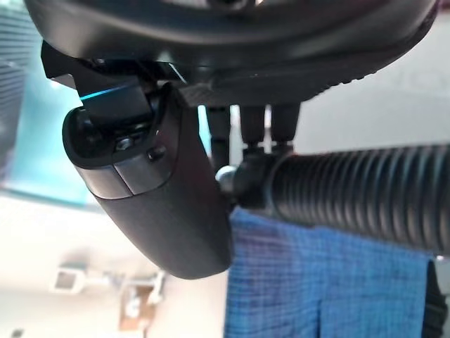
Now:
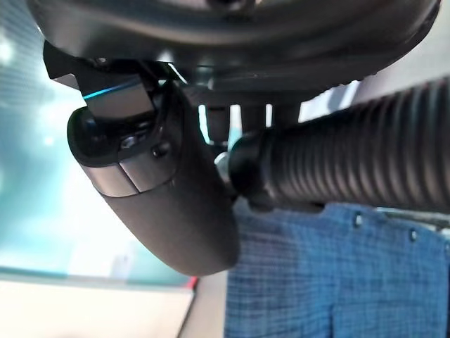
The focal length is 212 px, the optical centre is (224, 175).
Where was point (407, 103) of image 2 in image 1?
on the gripper
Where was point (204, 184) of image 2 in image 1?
moved
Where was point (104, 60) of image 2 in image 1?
on the gripper
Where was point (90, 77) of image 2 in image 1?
on the gripper
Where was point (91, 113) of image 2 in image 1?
on the gripper
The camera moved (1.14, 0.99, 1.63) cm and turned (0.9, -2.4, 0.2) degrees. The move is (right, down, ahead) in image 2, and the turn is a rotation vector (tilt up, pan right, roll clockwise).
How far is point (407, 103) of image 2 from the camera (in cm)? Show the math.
In image 1: it moves with the camera, so can't triangulate
Depth by eye ≈ 5.2 cm
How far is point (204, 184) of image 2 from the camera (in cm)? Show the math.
In image 1: it moved, so can't triangulate
Depth by eye ≈ 7.1 cm
